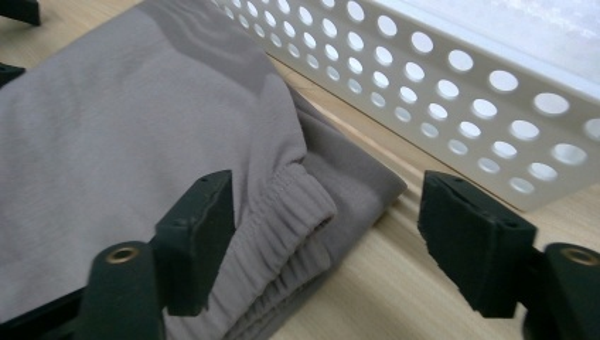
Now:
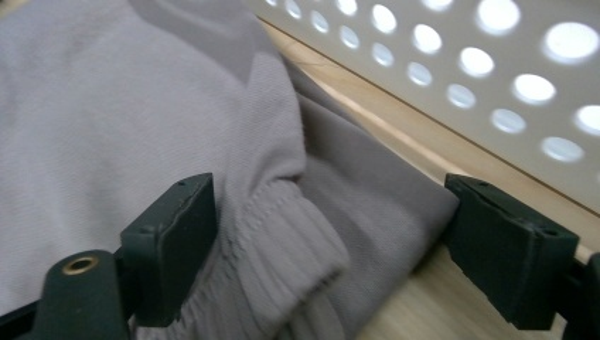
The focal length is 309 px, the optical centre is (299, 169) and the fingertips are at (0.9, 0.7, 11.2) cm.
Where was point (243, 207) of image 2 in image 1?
[268, 180]
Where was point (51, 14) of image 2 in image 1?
[109, 45]
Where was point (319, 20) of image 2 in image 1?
[312, 60]
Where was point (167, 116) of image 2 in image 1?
[204, 123]
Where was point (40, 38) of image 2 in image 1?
[99, 63]
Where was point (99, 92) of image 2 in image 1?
[150, 104]
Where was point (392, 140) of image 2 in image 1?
[361, 142]
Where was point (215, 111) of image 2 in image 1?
[239, 119]
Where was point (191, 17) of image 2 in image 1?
[218, 51]
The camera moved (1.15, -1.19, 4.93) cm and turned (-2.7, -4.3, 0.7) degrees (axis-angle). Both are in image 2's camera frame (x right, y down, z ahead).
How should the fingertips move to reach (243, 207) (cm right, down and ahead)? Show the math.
Same point in image 1: (268, 180)
Lens distortion: small
With the camera's turn undone = (268, 180) rotated by (2.7, 4.3, -0.7) degrees = (291, 166)
Disparity in x = 291 − 243 = 48 px
Pixels from centre = 291 − 299 = -8 px
Depth = (focal length × move right − pixels from centre × move ahead) / disparity = (309 × 1.15 − (-8) × 4.93) / 48 = (355.35 − (-39.44)) / 48 = 394.79 / 48 = 8.2 cm
Right of the camera = (x − centre x) × depth / focal length = (243 − 299) × 8.2 / 309 = -1.5 cm
Down from the camera = (y − centre y) × depth / focal length = (207 − 169) × 8.2 / 309 = 1.0 cm
From the fingertips = (right, down, depth) − fingertips = (-1.5, 1.0, 8.2) − (0.9, 0.7, 11.2) = (-2.4, 0.3, -3.0) cm
If I closed now, would that point be between the fingertips? maybe
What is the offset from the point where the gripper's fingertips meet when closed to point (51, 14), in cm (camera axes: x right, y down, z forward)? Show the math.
Same point in image 1: (109, 45)
Lens distortion: small
With the camera's turn undone = (109, 45) rotated by (2.7, 4.3, -0.7) degrees = (135, 36)
Disparity in x = 135 − 51 = 84 px
Pixels from centre = 135 − 299 = -164 px
Depth = (focal length × move right − pixels from centre × move ahead) / disparity = (309 × 1.15 − (-164) × 4.93) / 84 = (355.35 − (-808.52)) / 84 = 1163.87 / 84 = 13.9 cm
Right of the camera = (x − centre x) × depth / focal length = (51 − 299) × 13.9 / 309 = -11.2 cm
Down from the camera = (y − centre y) × depth / focal length = (14 − 169) × 13.9 / 309 = -7.0 cm
From the fingertips = (right, down, depth) − fingertips = (-11.2, -7.0, 13.9) − (0.9, 0.7, 11.2) = (-12.1, -7.7, 2.7) cm
If I closed now, would that point be between the fingertips? no
